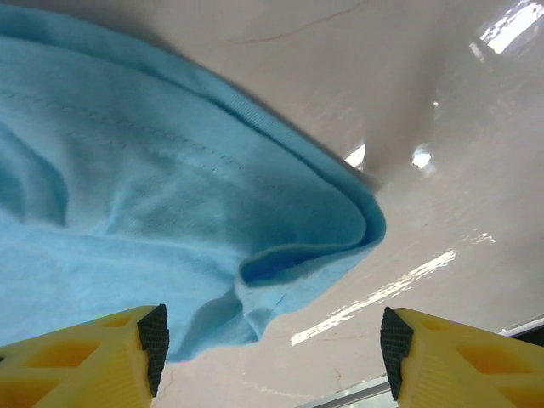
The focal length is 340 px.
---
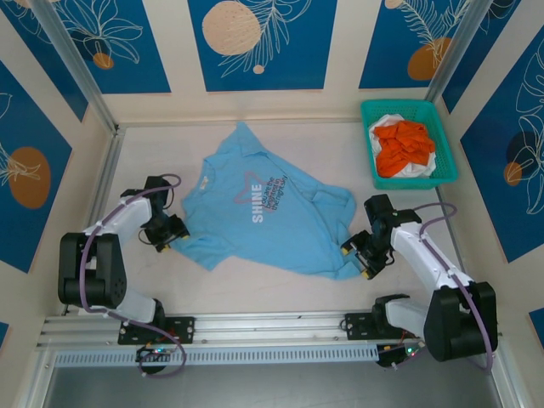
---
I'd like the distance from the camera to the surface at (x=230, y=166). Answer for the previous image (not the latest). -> 11.5 centimetres
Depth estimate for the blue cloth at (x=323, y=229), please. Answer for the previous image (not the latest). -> 12.4 centimetres
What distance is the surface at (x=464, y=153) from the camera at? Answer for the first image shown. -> 10.4 centimetres
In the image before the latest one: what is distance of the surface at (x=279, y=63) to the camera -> 9.6 centimetres
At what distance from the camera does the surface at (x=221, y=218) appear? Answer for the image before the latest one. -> 12.4 centimetres
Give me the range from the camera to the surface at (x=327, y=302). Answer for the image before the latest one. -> 16.0 centimetres
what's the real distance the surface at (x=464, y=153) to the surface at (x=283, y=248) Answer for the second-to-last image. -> 6.7 centimetres
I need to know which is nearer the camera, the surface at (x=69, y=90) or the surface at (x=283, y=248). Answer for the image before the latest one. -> the surface at (x=69, y=90)
